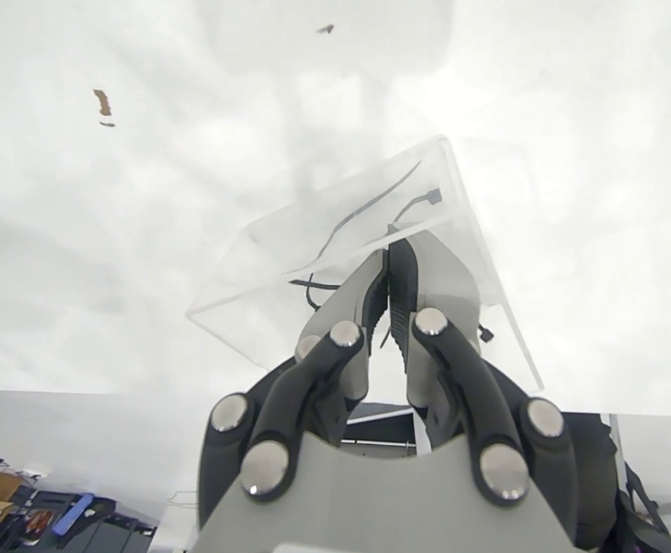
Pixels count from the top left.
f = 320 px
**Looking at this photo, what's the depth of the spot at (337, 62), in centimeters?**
I'd say 8.5 centimeters.

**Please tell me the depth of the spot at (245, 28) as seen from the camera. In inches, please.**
The depth is 3.3 inches.

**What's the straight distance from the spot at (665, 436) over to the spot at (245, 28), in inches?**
The distance is about 102.8 inches.

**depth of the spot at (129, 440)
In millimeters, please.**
Close to 2664 millimeters.

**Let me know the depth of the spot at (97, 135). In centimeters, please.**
I'd estimate 11.9 centimeters.

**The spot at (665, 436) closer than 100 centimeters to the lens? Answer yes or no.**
No

